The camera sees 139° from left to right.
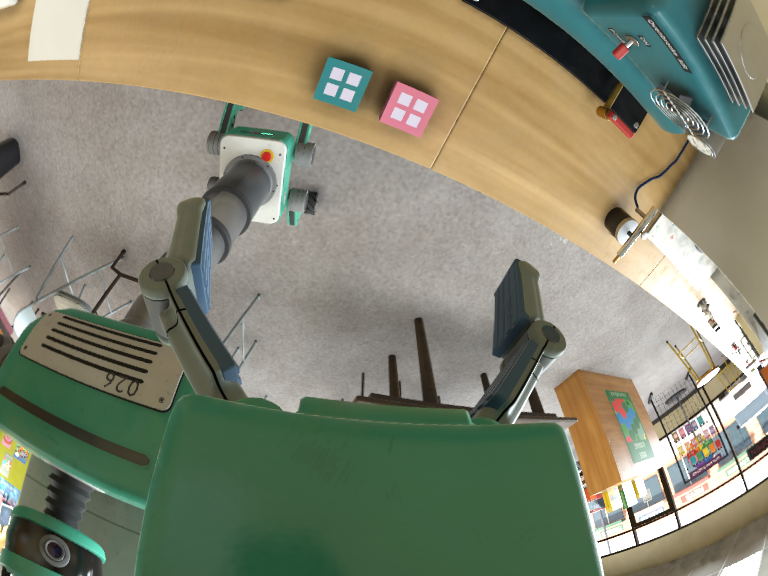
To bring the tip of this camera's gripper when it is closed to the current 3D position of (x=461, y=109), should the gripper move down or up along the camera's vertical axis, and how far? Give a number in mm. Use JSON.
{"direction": "up", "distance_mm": 258}

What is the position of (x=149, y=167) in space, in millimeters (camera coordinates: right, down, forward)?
(-1201, -617, 1227)

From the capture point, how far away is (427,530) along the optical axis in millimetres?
33

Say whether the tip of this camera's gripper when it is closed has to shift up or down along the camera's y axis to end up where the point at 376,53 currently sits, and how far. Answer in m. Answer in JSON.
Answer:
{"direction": "up", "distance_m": 0.317}

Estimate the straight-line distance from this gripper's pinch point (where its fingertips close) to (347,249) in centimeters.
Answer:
154.0

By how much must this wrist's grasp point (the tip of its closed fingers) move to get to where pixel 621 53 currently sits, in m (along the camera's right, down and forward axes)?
(0.255, -0.228, 0.071)

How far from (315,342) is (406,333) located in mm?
632

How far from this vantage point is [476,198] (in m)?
1.467

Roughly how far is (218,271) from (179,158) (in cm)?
71.0

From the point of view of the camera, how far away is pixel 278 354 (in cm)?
222.5

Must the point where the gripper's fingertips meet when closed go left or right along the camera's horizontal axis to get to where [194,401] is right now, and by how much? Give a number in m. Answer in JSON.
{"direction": "left", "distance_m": 0.020}

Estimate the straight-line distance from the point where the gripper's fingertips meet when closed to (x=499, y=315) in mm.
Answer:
62

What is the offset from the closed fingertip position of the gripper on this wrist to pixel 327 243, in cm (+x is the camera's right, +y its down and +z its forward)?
(-28.6, -21.5, 148.7)

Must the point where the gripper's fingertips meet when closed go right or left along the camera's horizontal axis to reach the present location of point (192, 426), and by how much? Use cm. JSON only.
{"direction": "left", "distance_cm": 1.9}

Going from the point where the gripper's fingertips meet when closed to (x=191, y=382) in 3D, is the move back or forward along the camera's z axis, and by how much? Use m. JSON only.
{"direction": "back", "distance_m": 0.065}

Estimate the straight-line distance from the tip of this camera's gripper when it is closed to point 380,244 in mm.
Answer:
1520

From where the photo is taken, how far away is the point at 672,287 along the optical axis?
0.703 meters

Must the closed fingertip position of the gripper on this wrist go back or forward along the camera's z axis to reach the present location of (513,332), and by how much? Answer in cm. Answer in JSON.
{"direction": "back", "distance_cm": 2.1}

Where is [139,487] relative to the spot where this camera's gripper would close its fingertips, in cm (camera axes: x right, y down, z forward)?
(-24.6, 22.3, 8.5)

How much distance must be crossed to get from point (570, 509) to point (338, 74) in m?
0.464
